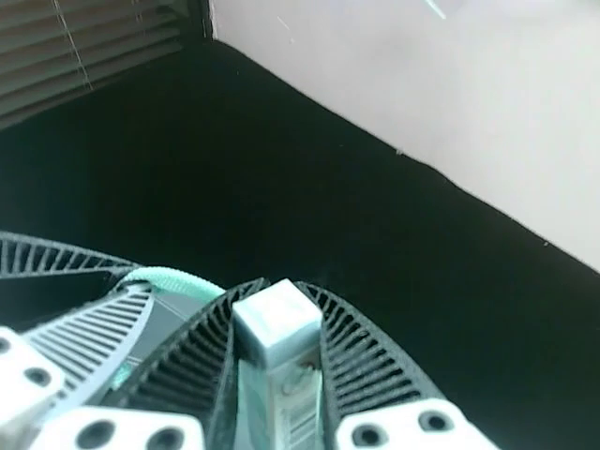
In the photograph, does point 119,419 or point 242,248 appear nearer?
point 119,419

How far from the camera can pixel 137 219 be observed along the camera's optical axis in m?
0.433

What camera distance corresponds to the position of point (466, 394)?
1.090 ft

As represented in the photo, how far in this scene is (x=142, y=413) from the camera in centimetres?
7.4

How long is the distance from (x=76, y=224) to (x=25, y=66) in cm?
27.2

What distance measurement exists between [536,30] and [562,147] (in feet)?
0.316

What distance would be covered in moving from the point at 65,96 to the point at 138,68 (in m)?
0.104

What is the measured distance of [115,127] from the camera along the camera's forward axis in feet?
1.717

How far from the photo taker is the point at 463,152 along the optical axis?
424 mm

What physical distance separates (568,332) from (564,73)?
21.6 centimetres

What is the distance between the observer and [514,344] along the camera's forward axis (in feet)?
1.179

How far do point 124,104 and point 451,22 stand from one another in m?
0.413

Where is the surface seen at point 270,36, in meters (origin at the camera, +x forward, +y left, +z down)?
(0.557, 0.054, -0.249)

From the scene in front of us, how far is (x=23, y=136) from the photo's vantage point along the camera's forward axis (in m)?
0.510

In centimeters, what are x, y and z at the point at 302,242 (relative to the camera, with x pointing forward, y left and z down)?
(42.1, 0.9, 1.7)

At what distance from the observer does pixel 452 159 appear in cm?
44.1

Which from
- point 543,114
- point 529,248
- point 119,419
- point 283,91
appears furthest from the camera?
point 283,91

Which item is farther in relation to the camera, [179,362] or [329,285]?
[329,285]

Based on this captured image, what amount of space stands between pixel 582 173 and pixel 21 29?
2.091 feet

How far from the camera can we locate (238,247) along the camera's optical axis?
0.415 meters

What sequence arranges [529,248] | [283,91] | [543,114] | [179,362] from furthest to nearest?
[283,91], [529,248], [543,114], [179,362]

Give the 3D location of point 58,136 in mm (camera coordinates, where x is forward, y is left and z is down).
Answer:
(510, 304, -107)

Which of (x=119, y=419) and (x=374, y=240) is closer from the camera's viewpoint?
(x=119, y=419)
